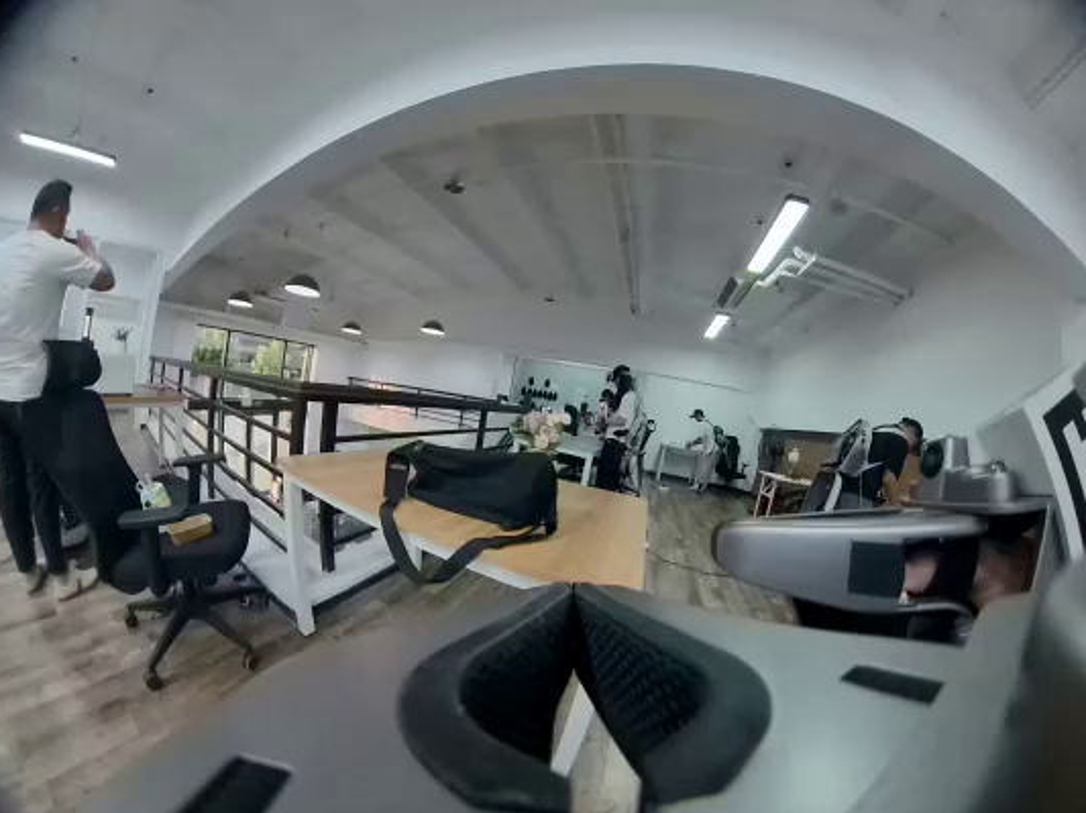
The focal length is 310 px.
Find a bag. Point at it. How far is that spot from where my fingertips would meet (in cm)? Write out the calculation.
Where the fingertips would meet: pixel (587, 577), depth: about 11.0 cm
Bag: pixel (504, 490), depth: about 75.6 cm
Ahead = object depth - fingertip depth = 75.6 - 11.0 = 64.6 cm
Right of the fingertips: about -16.4 cm
Down from the fingertips: about 8.3 cm
Straight-line distance = sqrt(ahead^2 + right^2 + down^2) = sqrt(64.6^2 + (-16.4)^2 + 8.3^2) = 67.2 cm
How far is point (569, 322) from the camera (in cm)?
644.9
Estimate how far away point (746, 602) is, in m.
1.911
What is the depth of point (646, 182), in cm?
251.9
